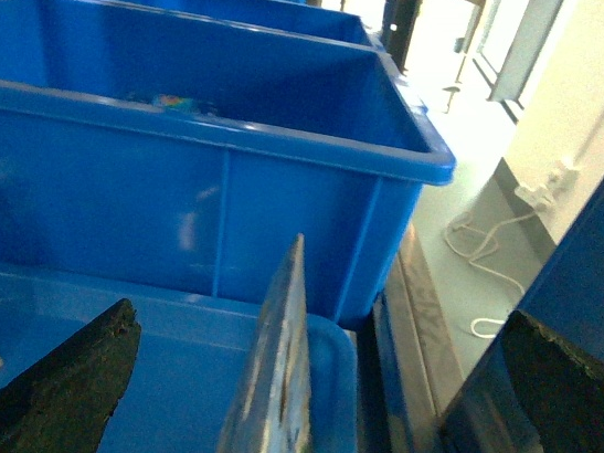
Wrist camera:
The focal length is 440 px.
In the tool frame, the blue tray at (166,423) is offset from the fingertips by 88 mm to the left, 195 mm down and 104 mm forward.
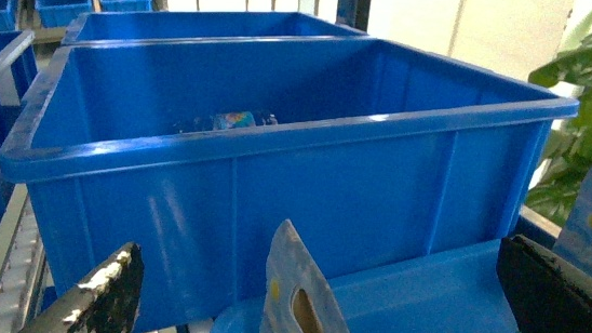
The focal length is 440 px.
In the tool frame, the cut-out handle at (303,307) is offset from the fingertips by 2 mm to the left, 106 mm down and 75 mm forward.
